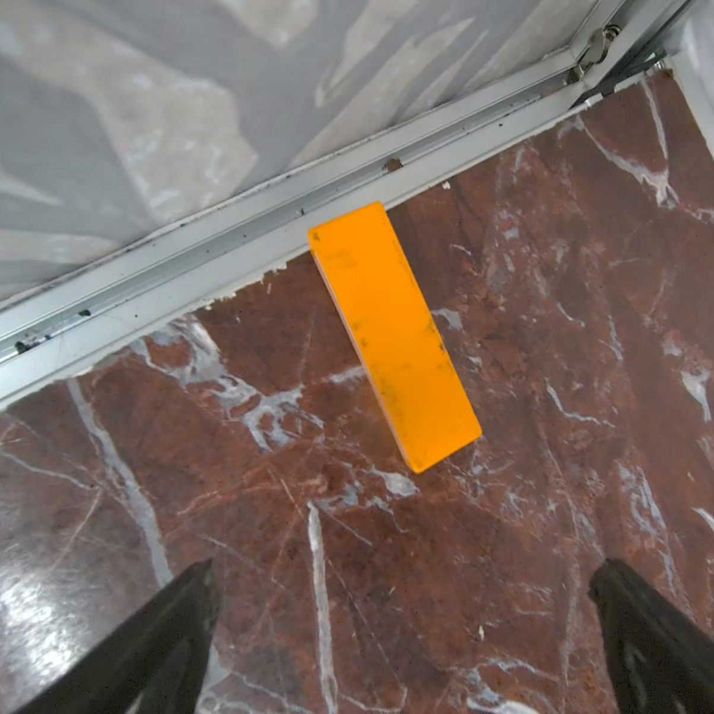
[request] What lateral and vertical jog brings the TCP onto the line toward the orange painted block seen at (x=355, y=244)? Measure in centimetres.
[reply] left by 1.8 cm / up by 5.7 cm
[request] how far forward along the tool axis is the orange painted block seen at (x=355, y=244) relative to the finger tips
Measure in centimetres.
[reply] 7.9 cm
